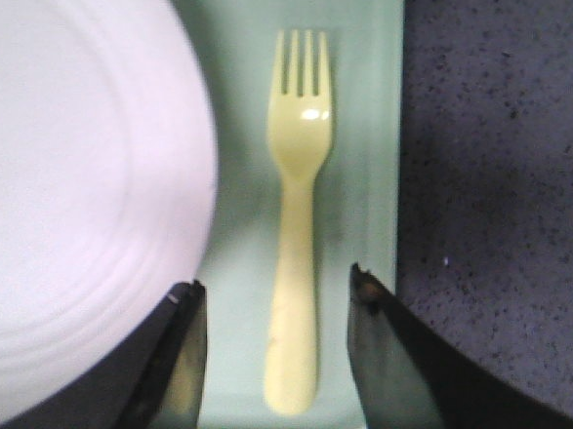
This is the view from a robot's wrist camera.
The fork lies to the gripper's right.
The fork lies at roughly 19.0 cm from the camera.
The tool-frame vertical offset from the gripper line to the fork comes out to 3.3 cm up.
